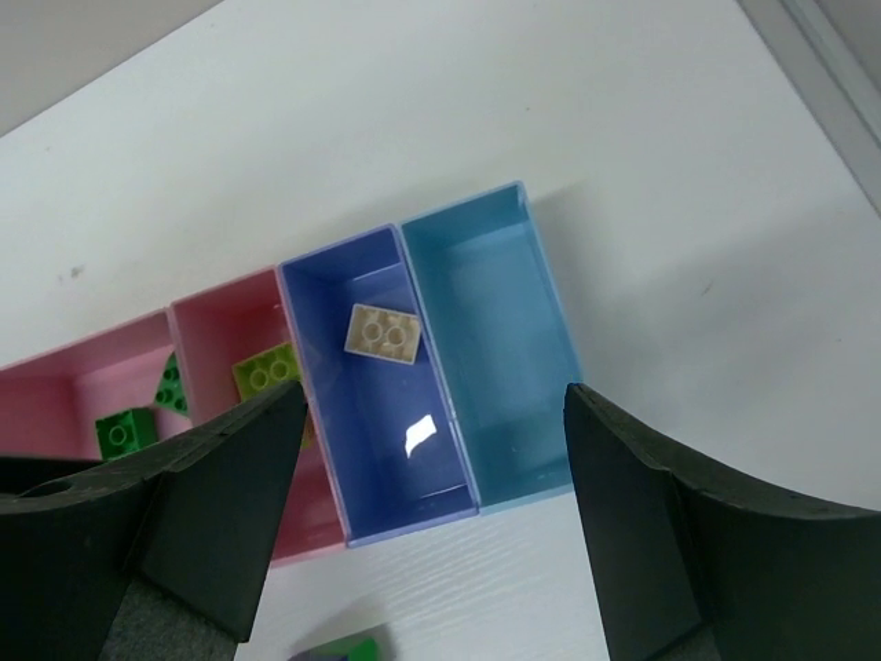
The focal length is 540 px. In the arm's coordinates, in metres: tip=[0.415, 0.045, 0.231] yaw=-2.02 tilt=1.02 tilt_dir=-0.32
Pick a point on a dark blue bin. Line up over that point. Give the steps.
Dark blue bin: at (390, 439)
Where the gripper would land: (514, 399)
Offset right in the picture ≈ -0.083 m
Offset up in the picture ≈ -0.028 m
Picture right, in the arm's axes = (cos(yaw), sin(yaw)) = (cos(-2.02), sin(-2.02)) = (-0.434, -0.901)
Picture up, in the arm's axes = (-sin(yaw), cos(yaw)) = (0.901, -0.434)
Move = offset right * picture right + offset up * picture up = -0.083 * (-0.434, -0.901) + (-0.028) * (0.901, -0.434) = (0.011, 0.087) m
Goal = tip + move = (0.415, 0.045) + (0.011, 0.087) = (0.426, 0.132) m
Length of the move = sqrt(0.011^2 + 0.087^2) = 0.088 m
Lined up already (within 0.02 m)? 0.088 >= 0.02, so no
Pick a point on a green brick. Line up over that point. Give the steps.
Green brick: at (124, 433)
Where the gripper would land: (514, 399)
Offset right in the picture ≈ -0.269 m
Offset up in the picture ≈ -0.025 m
Picture right, in the arm's axes = (cos(yaw), sin(yaw)) = (cos(-2.02), sin(-2.02)) = (-0.434, -0.901)
Picture up, in the arm's axes = (-sin(yaw), cos(yaw)) = (0.901, -0.434)
Move = offset right * picture right + offset up * picture up = -0.269 * (-0.434, -0.901) + (-0.025) * (0.901, -0.434) = (0.094, 0.253) m
Goal = tip + move = (0.415, 0.045) + (0.094, 0.253) = (0.509, 0.298) m
Length of the move = sqrt(0.094^2 + 0.253^2) = 0.270 m
Lined up already (within 0.02 m)? 0.270 >= 0.02, so no
